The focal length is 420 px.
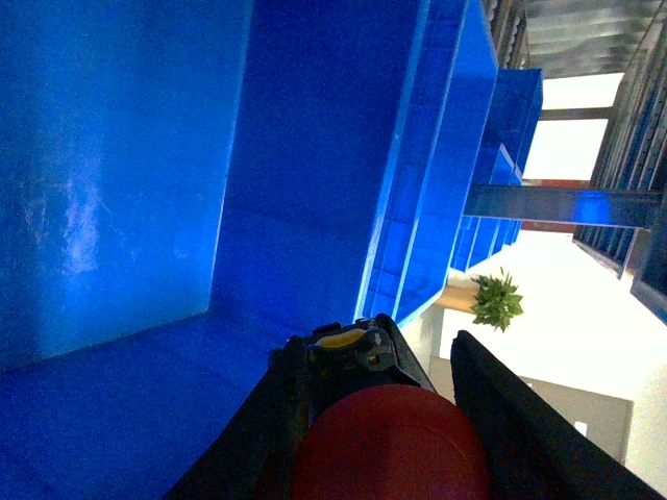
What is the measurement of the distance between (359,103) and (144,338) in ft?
0.959

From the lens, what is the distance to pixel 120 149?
322 millimetres

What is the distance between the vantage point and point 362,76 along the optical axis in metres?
0.366

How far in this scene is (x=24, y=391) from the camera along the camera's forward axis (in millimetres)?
283

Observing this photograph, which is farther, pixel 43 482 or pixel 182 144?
pixel 182 144

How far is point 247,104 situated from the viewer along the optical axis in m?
0.412

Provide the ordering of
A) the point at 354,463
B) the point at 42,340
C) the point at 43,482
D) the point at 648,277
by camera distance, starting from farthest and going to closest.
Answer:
1. the point at 648,277
2. the point at 42,340
3. the point at 43,482
4. the point at 354,463

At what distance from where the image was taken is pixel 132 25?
11.98 inches

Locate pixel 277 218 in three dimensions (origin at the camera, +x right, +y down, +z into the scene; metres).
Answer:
(-0.056, -0.038, 0.419)

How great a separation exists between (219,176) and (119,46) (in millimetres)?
151

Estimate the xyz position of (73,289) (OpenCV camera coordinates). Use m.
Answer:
(-0.201, 0.026, 0.319)

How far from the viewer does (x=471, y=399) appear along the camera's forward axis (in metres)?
0.076

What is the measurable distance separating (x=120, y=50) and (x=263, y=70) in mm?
135

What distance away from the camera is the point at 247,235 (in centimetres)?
43.5

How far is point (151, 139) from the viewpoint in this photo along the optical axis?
1.132ft

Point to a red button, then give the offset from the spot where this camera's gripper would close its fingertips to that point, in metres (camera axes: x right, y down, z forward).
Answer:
[385, 464], offset (0.000, 0.013, -0.033)

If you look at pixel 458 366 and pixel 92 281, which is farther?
pixel 92 281

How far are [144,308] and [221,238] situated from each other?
0.108 meters
